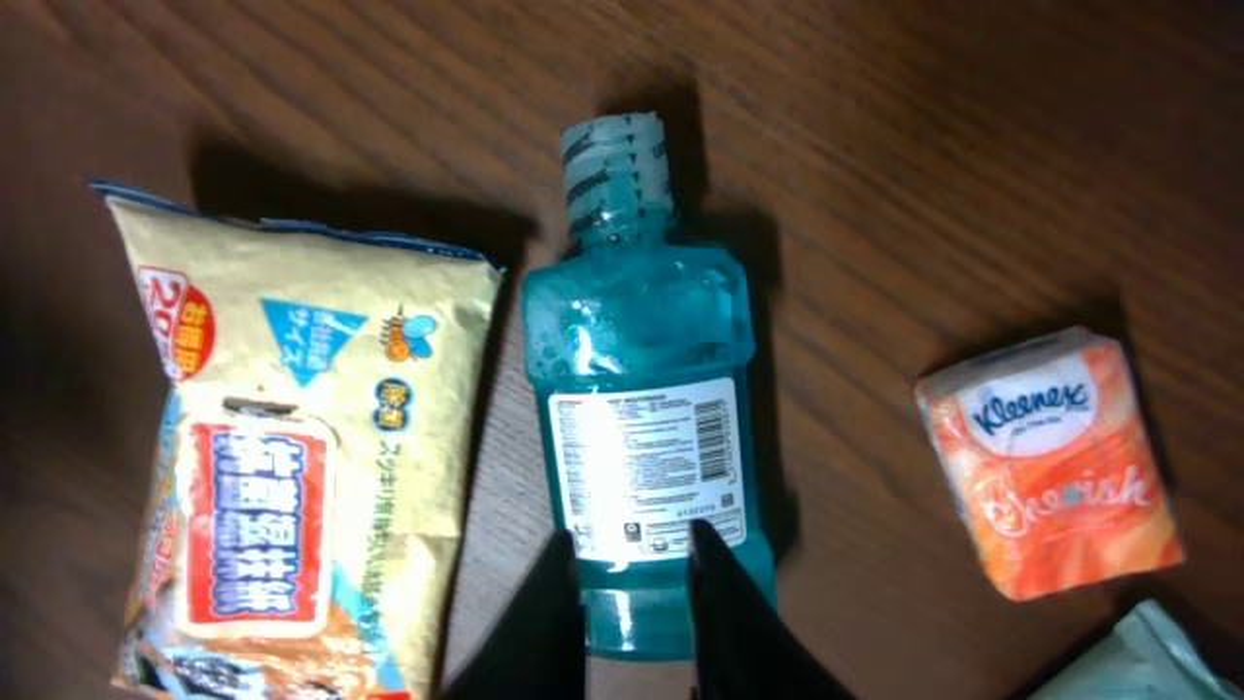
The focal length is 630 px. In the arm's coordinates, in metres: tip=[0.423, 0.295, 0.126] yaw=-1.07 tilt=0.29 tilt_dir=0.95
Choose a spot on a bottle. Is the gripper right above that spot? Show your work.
Bottle: at (636, 350)
Spot straight below the gripper: (657, 418)
Gap right in the image: about -0.007 m
Gap up in the image: about 0.019 m
Image right, in the arm's axes = (cos(yaw), sin(yaw)) = (cos(-1.07), sin(-1.07)) = (0.480, -0.877)
Image up, in the arm's axes = (-sin(yaw), cos(yaw)) = (0.877, 0.480)
Move = gap right * image right + gap up * image up = -0.007 * (0.480, -0.877) + 0.019 * (0.877, 0.480) = (0.013, 0.015) m
Target = tip + move = (0.423, 0.295) + (0.013, 0.015) = (0.436, 0.310) m
Length of the move = sqrt(0.013^2 + 0.015^2) = 0.01985 m
Lined up (within 0.02 m)? 0.01985 < 0.02, so yes
